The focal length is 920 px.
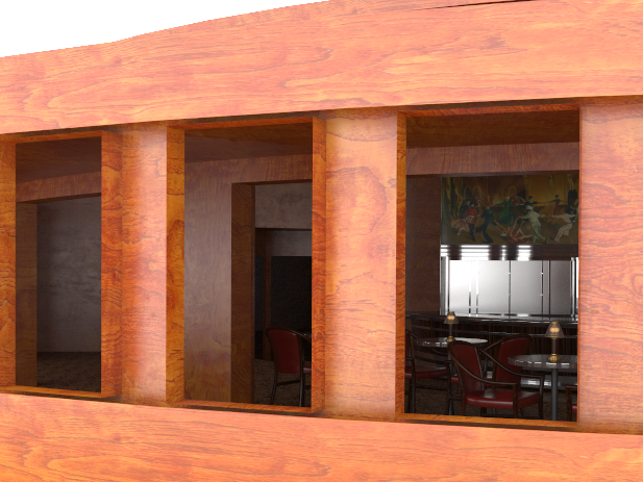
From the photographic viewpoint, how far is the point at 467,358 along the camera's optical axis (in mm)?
6590

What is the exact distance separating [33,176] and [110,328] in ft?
16.1

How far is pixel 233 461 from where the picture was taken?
456cm

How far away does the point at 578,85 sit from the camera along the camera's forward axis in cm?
399

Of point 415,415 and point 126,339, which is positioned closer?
point 415,415

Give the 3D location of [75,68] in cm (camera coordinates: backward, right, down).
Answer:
(-510, -131, -92)

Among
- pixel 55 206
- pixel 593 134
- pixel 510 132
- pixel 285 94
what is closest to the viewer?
pixel 593 134

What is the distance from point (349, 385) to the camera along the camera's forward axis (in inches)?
179

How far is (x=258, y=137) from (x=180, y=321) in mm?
2065

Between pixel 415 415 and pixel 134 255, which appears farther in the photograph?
pixel 134 255

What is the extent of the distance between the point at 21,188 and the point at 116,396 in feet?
18.7

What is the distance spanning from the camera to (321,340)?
15.0 ft

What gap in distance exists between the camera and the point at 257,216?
610 inches

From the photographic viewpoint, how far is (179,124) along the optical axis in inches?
198

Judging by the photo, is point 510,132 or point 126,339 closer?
point 126,339

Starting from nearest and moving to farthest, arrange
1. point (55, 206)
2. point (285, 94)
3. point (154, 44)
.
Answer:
point (285, 94), point (154, 44), point (55, 206)

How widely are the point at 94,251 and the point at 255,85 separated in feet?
36.9

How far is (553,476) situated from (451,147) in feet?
11.3

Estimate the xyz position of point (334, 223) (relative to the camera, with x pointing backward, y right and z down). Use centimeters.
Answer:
(-462, 6, -9)

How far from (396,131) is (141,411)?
1.95 metres

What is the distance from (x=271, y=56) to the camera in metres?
4.55

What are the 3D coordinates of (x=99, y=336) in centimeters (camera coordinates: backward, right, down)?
(-1522, -360, 156)

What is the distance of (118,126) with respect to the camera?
206 inches
